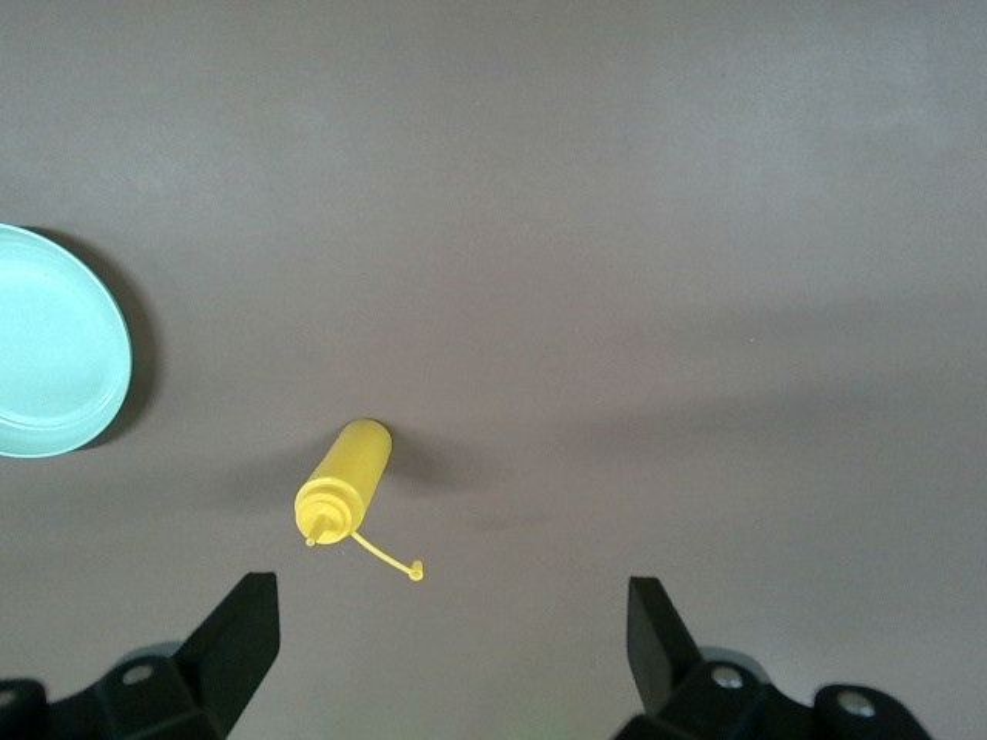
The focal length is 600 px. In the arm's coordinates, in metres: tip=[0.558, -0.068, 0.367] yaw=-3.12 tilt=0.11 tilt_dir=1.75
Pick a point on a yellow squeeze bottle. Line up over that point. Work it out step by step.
Yellow squeeze bottle: at (333, 497)
Where the gripper would land: (473, 349)
Gap right in the image ≈ -0.095 m
Gap up in the image ≈ -0.075 m
Image right, in the arm's axes = (cos(yaw), sin(yaw)) = (cos(-3.12), sin(-3.12)) = (-1.000, -0.022)
Image up, in the arm's axes = (-sin(yaw), cos(yaw)) = (0.022, -1.000)
Move = gap right * image right + gap up * image up = -0.095 * (-1.000, -0.022) + (-0.075) * (0.022, -1.000) = (0.093, 0.077) m
New position = tip + move = (0.558, -0.068) + (0.093, 0.077) = (0.651, 0.009) m
Length of the move = sqrt(0.093^2 + 0.077^2) = 0.121 m
Already lined up (within 0.02 m)? 0.121 >= 0.02, so no
